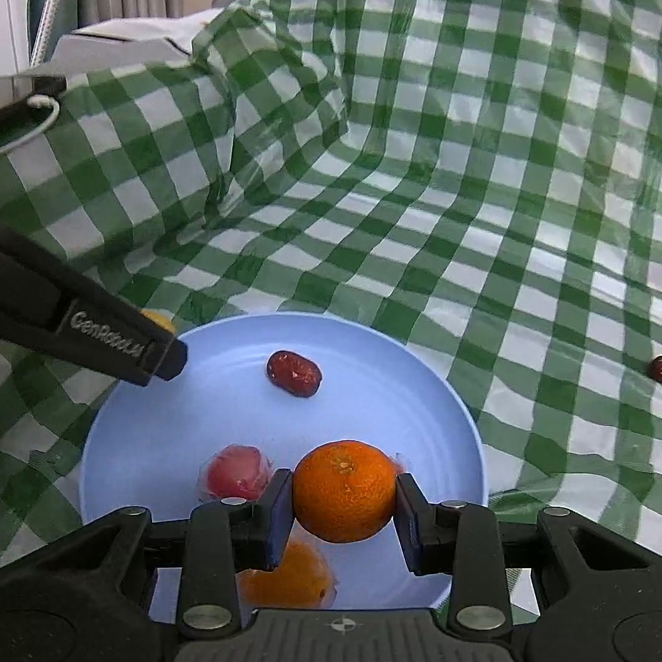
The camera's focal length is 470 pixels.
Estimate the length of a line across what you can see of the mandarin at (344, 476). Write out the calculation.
True size ≈ 3.1 cm
Endpoints: (341, 543), (346, 440)
Size in the image = √((346 − 341)² + (543 − 440)²) = 103 px
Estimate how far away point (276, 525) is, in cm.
10.5
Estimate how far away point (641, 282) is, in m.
0.372
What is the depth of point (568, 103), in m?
0.379
